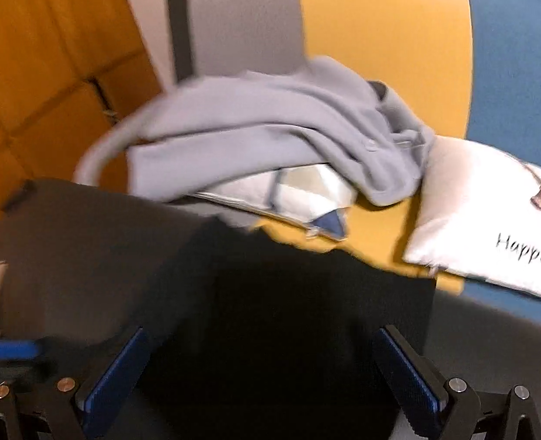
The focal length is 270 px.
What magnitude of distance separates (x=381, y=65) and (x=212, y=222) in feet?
1.691

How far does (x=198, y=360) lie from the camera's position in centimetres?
16.2

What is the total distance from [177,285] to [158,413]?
107mm

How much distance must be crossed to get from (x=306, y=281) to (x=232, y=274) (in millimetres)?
59

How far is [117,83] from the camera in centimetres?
95.4

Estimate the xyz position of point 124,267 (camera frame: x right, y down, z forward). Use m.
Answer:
(-0.147, 0.045, 0.239)

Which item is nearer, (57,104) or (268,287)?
(268,287)

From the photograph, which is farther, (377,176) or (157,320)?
(377,176)

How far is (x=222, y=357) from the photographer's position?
0.161 meters

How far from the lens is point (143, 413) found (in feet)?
0.439

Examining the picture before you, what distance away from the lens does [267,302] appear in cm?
18.6

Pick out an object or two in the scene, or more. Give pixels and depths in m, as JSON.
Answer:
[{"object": "light grey hoodie", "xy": [283, 125], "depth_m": 0.448}]

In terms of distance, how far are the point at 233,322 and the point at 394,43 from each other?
0.605 meters

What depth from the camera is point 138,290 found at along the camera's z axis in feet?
0.709

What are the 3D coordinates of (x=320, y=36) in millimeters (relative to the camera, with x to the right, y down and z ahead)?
(119, -435, 519)

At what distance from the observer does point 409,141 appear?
47.4cm

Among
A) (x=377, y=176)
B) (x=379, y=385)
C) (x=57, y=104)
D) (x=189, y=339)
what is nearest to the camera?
(x=379, y=385)

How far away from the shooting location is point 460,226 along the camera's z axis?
0.314 metres
